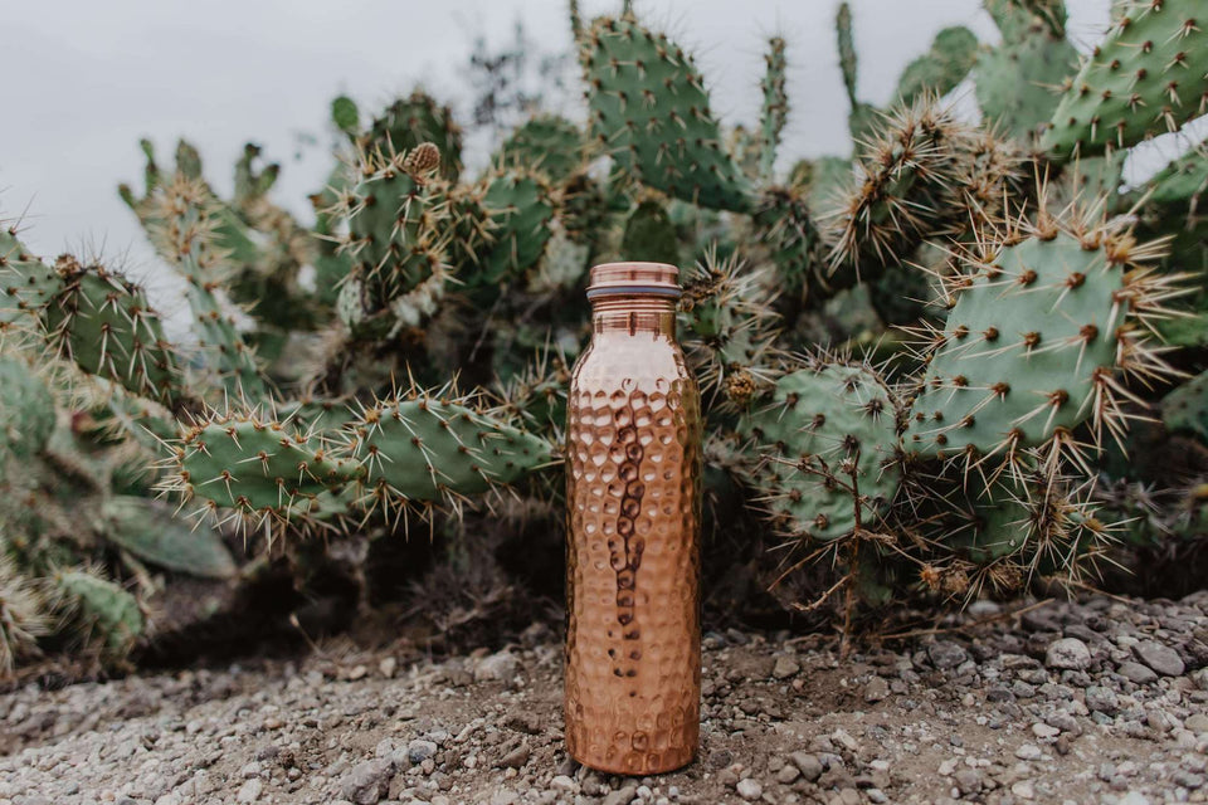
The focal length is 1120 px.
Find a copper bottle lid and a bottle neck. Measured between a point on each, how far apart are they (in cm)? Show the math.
Copper bottle lid: at (634, 279), depth ~ 59.3 cm
Bottle neck: at (634, 316), depth ~ 59.9 cm
Gap across the image ~ 1.9 cm
Depth gap = 59.9 - 59.3 = 0.6 cm
Straight-line distance = sqrt(gap across the image**2 + depth gap**2) = sqrt(1.9**2 + 0.6**2) = 2.0 cm
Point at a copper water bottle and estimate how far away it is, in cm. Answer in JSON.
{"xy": [633, 531], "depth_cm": 59.4}
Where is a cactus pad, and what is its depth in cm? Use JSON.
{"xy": [656, 116], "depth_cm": 86.1}
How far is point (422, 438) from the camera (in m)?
0.702
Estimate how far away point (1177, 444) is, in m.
0.893
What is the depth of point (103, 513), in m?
1.022
